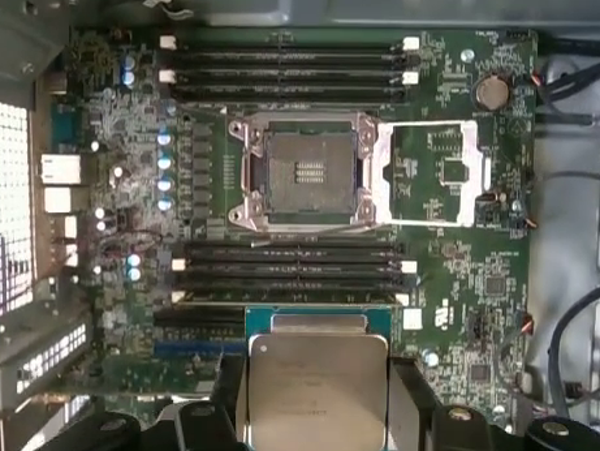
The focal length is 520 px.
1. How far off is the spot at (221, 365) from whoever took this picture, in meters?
0.146 m
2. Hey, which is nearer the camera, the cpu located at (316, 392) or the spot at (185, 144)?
The cpu located at (316, 392)
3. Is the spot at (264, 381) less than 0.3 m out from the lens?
Yes
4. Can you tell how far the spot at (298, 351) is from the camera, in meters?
0.160 m
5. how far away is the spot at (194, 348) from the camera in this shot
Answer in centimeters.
33.4 cm
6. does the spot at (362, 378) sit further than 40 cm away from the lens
No
